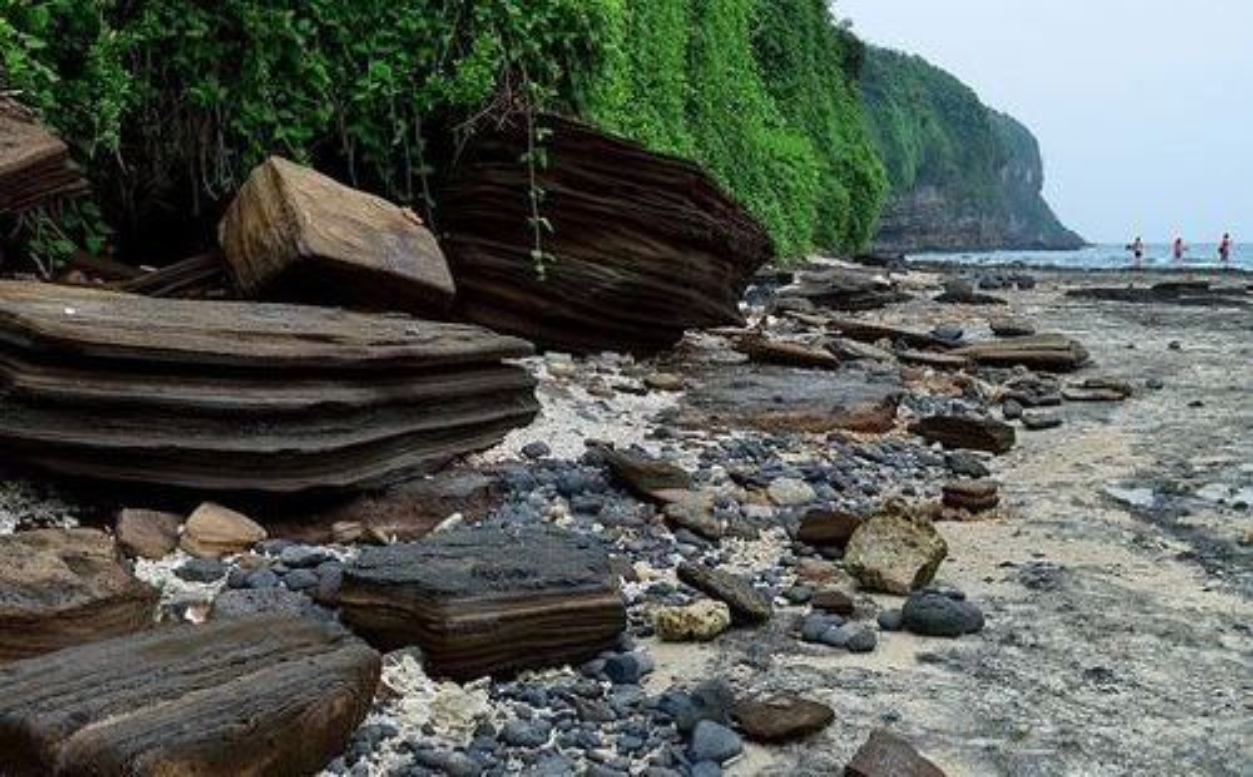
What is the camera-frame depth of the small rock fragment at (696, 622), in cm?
368.8
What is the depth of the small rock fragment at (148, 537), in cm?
396.8
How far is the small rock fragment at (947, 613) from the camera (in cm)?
384.7
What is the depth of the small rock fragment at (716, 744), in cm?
295.5
